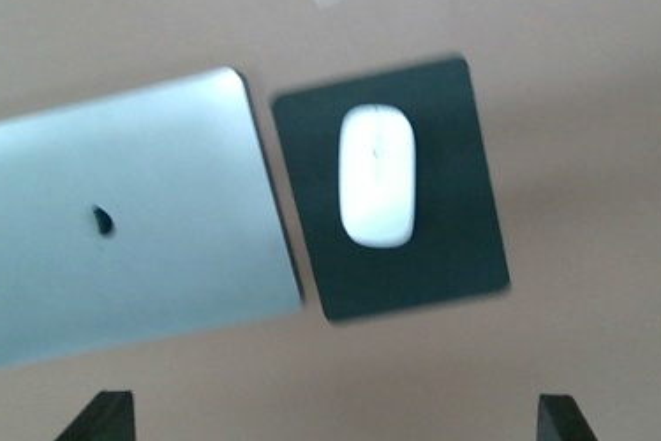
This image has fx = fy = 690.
Need to know how long the white mouse is before moving on. Give it in centimeters. Roughly is fine. Answer: 12 cm
